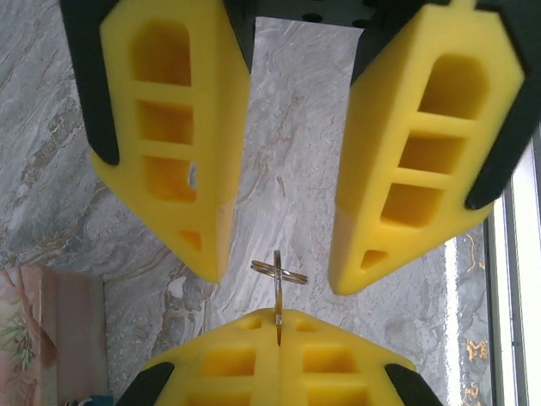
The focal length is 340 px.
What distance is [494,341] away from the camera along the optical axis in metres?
0.29

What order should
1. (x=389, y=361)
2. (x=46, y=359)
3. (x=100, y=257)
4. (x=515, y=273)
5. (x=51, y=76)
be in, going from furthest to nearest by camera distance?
(x=51, y=76)
(x=100, y=257)
(x=515, y=273)
(x=46, y=359)
(x=389, y=361)

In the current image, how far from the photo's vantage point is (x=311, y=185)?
34.4cm

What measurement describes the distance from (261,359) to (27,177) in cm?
43.9

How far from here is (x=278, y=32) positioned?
40.1cm

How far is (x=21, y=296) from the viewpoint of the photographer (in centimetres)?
26.5

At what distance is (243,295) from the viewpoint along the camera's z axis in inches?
12.84

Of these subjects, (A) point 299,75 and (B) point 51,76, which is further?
(B) point 51,76

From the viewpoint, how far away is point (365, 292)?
0.31 m

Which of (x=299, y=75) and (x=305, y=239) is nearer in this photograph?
(x=305, y=239)

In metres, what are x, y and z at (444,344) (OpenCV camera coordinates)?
(0.151, 0.123, 0.292)

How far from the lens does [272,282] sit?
1.068 feet

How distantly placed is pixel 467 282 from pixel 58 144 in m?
0.47

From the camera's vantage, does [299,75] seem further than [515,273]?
Yes

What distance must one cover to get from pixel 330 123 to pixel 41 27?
16.46 inches

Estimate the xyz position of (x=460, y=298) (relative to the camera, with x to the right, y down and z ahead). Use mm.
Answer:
(169, 85, 299)

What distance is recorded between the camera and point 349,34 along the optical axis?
1.268 feet

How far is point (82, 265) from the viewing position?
1.166ft

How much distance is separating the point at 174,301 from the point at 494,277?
0.983 ft

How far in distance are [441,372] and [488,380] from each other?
3.7cm

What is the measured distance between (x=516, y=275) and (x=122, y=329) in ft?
1.22

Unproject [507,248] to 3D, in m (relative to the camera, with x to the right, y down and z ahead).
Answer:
(0.214, 0.041, 0.303)

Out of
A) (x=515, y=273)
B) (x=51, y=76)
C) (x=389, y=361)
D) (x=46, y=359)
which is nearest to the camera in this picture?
(x=389, y=361)
